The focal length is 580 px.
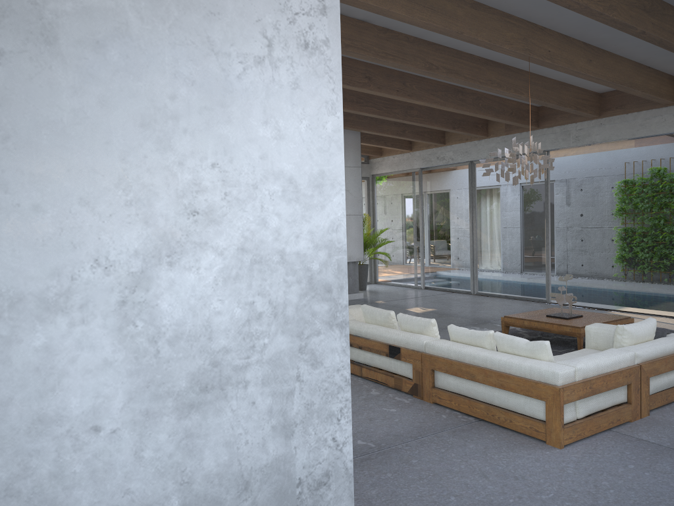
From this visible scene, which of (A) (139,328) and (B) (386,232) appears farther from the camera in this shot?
(B) (386,232)

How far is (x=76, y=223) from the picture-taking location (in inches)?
56.0

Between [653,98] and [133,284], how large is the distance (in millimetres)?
8625

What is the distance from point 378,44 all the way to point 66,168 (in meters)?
6.06

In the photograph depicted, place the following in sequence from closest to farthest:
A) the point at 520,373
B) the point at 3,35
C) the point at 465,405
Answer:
the point at 3,35 < the point at 520,373 < the point at 465,405

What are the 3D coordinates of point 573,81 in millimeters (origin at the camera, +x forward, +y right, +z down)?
(8774, 3557, -2577)

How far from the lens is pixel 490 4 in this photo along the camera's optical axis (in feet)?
20.4

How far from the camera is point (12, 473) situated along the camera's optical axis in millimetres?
1361

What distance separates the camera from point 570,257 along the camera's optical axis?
14822mm

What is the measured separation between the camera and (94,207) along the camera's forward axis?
144 cm

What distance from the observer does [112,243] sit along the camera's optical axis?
147 centimetres

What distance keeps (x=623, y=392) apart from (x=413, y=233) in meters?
9.18

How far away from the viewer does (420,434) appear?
4.29m

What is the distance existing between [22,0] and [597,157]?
48.0ft

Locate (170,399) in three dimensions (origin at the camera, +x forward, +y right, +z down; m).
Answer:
(1.56, -0.44, 0.39)

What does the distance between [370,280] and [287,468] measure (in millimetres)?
12999

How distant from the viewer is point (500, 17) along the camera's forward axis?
6.34m

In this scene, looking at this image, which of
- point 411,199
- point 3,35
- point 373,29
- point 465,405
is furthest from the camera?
point 411,199

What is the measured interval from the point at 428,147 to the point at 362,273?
315 centimetres

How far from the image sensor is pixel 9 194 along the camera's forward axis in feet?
4.40

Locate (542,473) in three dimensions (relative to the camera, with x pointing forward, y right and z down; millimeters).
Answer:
(3578, 1261, 1350)

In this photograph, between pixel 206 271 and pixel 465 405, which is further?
pixel 465 405

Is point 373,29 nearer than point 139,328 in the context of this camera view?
No
